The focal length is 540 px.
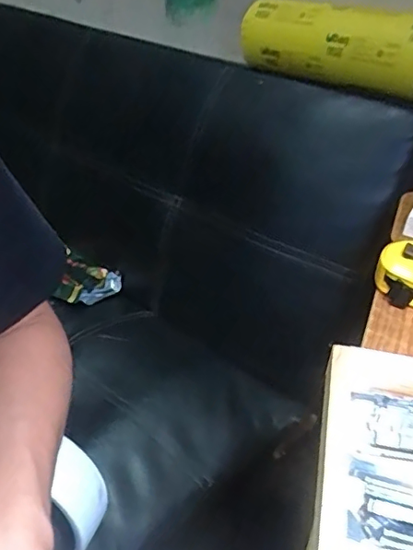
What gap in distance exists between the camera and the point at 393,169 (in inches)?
30.28

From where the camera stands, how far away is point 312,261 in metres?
0.821

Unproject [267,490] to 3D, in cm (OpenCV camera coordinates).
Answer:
(9.4, 33.2, 80.5)

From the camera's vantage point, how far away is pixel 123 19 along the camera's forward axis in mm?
1217

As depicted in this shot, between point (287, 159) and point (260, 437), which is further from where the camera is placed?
point (287, 159)

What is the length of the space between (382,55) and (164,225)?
456 millimetres

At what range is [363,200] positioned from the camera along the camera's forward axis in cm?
81.3

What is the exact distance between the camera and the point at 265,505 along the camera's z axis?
2.618ft

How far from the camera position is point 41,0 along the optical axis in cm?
138.2

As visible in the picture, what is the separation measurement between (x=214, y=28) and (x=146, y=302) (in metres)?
0.536

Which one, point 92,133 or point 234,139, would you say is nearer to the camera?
point 234,139

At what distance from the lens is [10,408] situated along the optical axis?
32.0cm

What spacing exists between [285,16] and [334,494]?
78.2cm

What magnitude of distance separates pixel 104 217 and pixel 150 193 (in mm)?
132

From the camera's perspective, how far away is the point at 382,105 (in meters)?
0.804

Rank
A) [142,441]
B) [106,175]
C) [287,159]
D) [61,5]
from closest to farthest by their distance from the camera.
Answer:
[142,441]
[287,159]
[106,175]
[61,5]

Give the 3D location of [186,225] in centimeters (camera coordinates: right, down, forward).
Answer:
(-3.5, -8.7, 98.9)

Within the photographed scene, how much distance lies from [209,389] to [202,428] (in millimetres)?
83

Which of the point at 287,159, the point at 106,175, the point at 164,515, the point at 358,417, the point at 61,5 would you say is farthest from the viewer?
the point at 61,5

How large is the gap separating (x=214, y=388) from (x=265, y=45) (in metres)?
0.537

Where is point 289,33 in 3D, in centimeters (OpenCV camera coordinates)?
(12.6, -36.4, 87.5)

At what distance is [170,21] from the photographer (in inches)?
45.46
